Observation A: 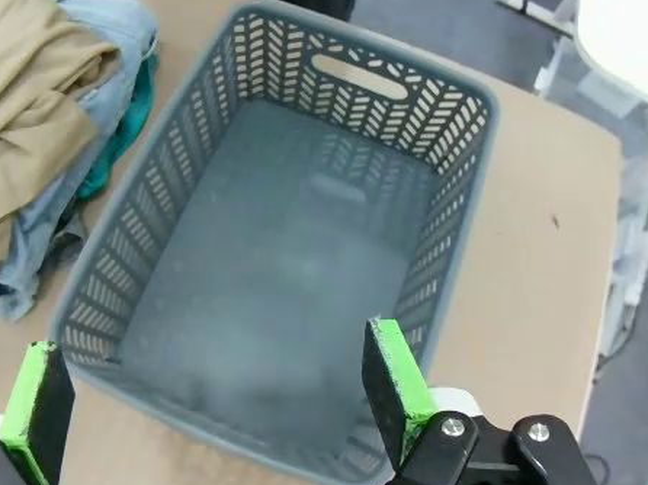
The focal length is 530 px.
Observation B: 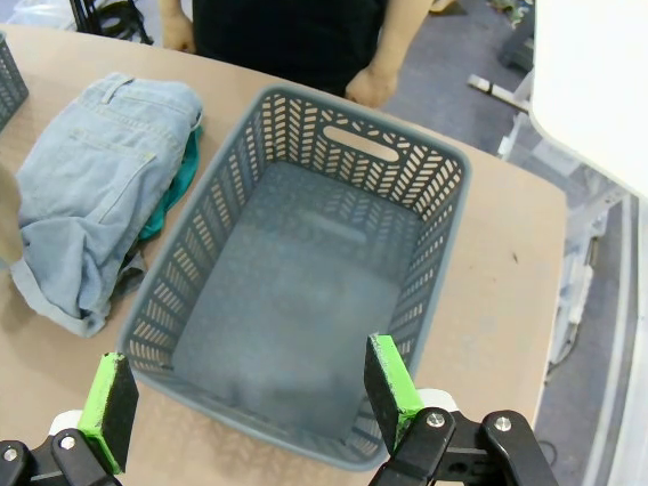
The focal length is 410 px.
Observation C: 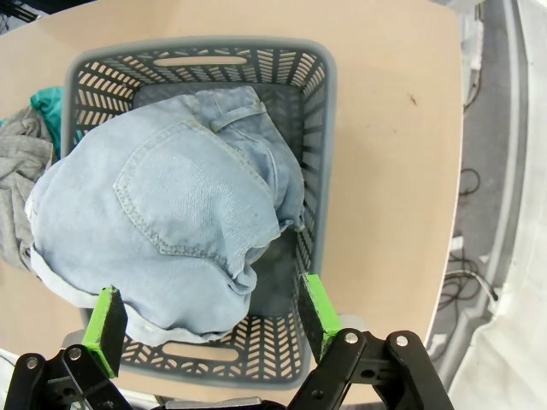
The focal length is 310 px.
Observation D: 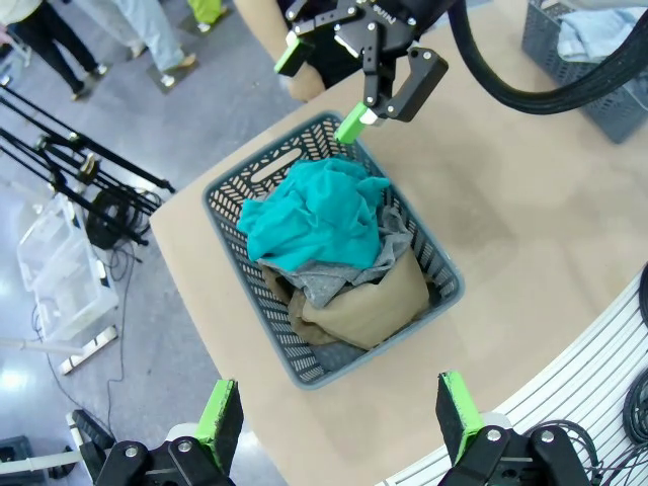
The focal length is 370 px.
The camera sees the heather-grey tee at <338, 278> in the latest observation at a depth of 398 mm.
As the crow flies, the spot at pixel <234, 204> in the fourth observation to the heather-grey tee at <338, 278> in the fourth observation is 228 mm.
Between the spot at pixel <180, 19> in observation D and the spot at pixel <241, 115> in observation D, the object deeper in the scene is the spot at pixel <180, 19> in observation D.
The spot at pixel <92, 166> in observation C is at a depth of 202 mm.
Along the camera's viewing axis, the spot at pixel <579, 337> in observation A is 450 mm out.
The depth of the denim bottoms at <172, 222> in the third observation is 202 mm.
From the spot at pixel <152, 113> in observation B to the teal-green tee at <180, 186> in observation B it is 93 mm.
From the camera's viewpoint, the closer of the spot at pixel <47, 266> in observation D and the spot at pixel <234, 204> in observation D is the spot at pixel <234, 204> in observation D.
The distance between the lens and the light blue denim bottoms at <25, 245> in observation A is 355 mm.
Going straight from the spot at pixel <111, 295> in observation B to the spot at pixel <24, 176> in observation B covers 181 mm.
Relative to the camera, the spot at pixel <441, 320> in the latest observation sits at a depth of 497 mm.
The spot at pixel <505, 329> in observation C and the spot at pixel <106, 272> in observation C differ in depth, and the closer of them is the spot at pixel <106, 272> in observation C.
